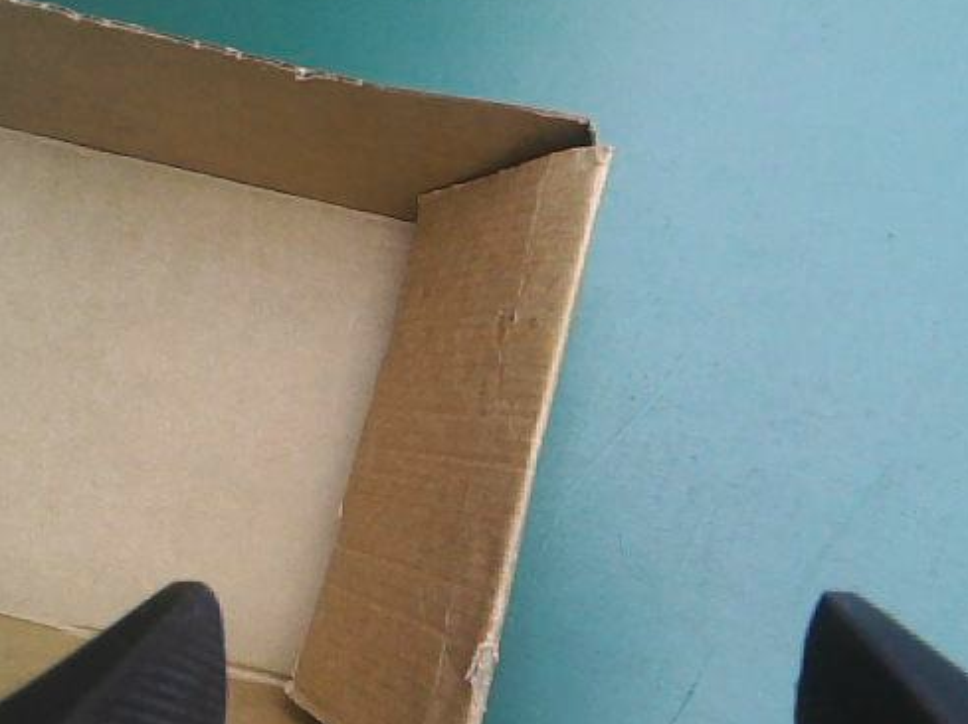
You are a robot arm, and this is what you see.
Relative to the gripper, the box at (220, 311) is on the left.
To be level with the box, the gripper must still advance 9.9 inches.
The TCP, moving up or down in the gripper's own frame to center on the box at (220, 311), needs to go 1.0 inches down.
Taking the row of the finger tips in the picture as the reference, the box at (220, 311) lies above it.
